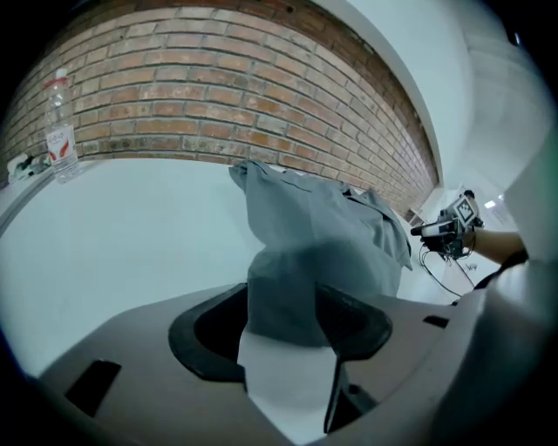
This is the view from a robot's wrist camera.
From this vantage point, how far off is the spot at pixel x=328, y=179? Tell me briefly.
From the lens, the spot at pixel x=328, y=179 is about 67.4 cm away.
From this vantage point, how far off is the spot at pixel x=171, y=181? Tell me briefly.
From the lens, the spot at pixel x=171, y=181 is about 23.7 cm away.
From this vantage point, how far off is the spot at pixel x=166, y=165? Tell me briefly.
From the lens, the spot at pixel x=166, y=165 is about 28.7 cm away.
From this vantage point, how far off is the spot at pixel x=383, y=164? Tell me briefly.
From the lens, the spot at pixel x=383, y=164 is about 72.7 cm away.
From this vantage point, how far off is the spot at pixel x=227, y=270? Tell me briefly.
From the lens, the spot at pixel x=227, y=270 is about 14.3 cm away.
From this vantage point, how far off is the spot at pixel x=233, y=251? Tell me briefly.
From the lens, the spot at pixel x=233, y=251 is about 16.7 cm away.
